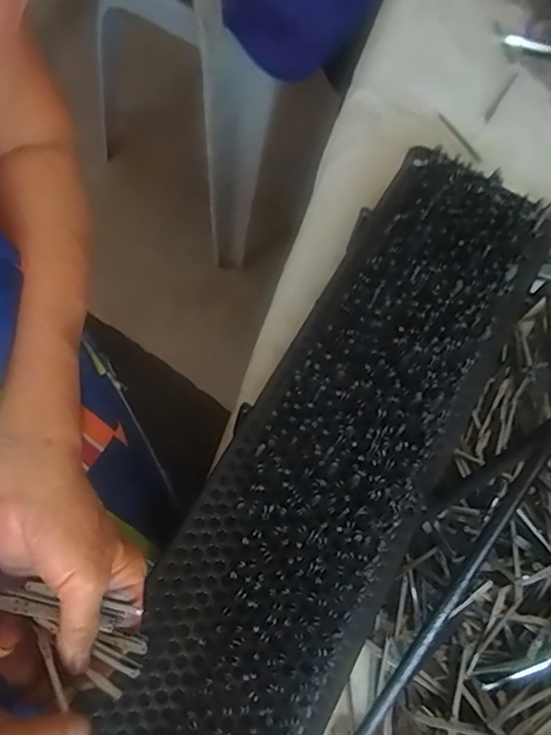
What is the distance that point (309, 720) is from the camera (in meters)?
0.337

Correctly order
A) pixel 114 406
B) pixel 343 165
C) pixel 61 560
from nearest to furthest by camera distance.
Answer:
1. pixel 61 560
2. pixel 114 406
3. pixel 343 165

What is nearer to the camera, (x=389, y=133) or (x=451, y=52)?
(x=389, y=133)

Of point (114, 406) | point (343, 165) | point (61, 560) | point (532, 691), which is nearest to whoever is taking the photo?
point (61, 560)

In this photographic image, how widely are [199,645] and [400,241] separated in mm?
342

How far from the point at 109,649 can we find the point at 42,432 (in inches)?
5.14

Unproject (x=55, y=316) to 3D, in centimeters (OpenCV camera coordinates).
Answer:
(-12.3, -2.5, 33.6)

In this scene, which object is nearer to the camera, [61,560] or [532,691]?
[61,560]

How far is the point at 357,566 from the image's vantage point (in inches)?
14.89

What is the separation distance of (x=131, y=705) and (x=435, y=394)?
0.295m

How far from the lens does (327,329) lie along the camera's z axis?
0.460 metres

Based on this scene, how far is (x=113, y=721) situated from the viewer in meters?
0.316

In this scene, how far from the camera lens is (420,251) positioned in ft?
1.653

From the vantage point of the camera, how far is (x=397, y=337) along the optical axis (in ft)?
1.517

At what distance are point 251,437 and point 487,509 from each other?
190 millimetres

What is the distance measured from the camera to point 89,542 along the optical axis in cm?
29.4

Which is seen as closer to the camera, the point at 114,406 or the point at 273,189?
the point at 114,406

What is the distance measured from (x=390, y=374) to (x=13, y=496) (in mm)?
272

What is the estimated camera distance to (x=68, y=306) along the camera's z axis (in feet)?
1.130

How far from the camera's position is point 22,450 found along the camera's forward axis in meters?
0.300

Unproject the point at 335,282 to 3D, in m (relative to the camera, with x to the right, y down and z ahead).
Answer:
(0.044, -0.058, 0.489)

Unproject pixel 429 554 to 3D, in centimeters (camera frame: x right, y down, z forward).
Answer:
(11.9, 14.9, 45.7)

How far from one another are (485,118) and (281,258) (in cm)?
51.2
